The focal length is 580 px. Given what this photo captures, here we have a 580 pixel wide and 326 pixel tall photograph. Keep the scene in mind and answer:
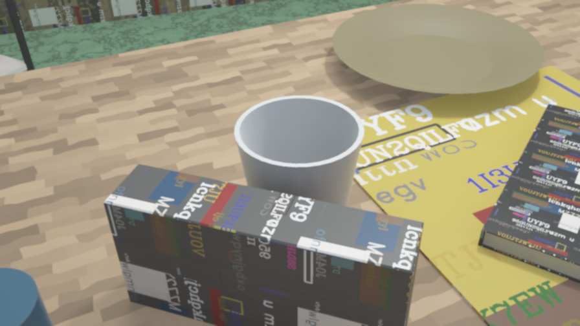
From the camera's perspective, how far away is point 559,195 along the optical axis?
0.411 meters

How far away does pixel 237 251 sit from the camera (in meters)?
0.300

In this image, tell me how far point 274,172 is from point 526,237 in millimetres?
174

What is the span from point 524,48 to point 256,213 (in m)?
0.412

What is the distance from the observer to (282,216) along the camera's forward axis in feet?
0.985

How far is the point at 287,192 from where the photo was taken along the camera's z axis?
339 mm

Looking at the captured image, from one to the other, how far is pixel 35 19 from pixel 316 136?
95.75 inches

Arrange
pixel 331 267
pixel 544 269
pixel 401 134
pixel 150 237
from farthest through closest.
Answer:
1. pixel 401 134
2. pixel 544 269
3. pixel 150 237
4. pixel 331 267

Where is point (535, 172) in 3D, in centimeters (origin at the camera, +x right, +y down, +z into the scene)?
(18.2, 0.7, 43.2)

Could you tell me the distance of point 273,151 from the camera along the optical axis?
398mm

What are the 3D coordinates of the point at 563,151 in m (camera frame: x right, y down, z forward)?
(0.213, -0.009, 0.452)

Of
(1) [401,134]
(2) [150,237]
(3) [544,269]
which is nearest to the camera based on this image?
(2) [150,237]

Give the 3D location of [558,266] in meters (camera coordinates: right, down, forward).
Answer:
(0.170, 0.066, 0.369)

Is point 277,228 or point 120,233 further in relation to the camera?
point 120,233

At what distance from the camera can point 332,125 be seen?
0.385 metres

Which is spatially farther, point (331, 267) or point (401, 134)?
point (401, 134)

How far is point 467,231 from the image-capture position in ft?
1.323

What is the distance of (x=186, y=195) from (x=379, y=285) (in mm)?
113

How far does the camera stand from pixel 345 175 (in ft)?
1.134

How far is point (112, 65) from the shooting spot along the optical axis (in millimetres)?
621

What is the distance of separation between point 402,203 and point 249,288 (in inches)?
6.29

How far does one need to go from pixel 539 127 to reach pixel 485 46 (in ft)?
0.564
